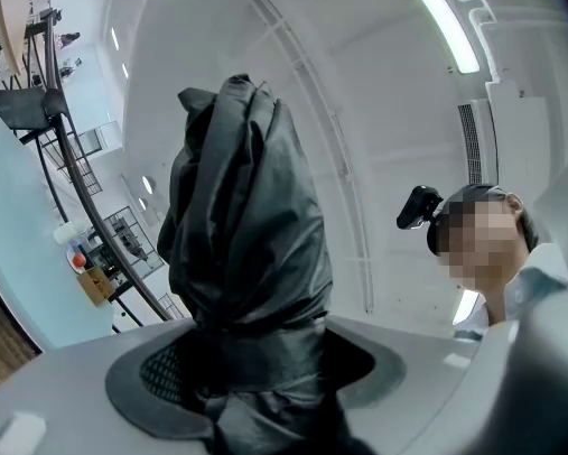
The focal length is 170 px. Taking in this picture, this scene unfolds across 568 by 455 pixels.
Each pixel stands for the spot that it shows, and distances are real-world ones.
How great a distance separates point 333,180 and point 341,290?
2281mm

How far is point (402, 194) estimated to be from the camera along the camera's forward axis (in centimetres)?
196.8

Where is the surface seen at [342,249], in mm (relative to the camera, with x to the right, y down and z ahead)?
(1007, 369, 2877)

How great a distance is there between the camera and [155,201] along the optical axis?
5.91 meters

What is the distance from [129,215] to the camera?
226.72 inches

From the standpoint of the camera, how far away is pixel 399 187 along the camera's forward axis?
1953mm

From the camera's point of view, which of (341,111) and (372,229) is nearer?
(341,111)

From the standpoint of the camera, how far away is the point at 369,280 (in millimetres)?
2792

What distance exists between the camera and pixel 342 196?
2380 mm

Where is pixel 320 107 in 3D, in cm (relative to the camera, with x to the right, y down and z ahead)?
(49.0, -148.7, 187.2)

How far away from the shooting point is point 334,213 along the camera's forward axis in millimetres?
2653

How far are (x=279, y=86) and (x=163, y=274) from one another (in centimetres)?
848.8

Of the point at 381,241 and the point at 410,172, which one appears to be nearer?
the point at 410,172

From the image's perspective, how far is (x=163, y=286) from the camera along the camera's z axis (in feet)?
20.93

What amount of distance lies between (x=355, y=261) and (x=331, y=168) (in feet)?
5.21

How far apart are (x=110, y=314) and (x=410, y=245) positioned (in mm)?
3236

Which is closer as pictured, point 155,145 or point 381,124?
point 381,124
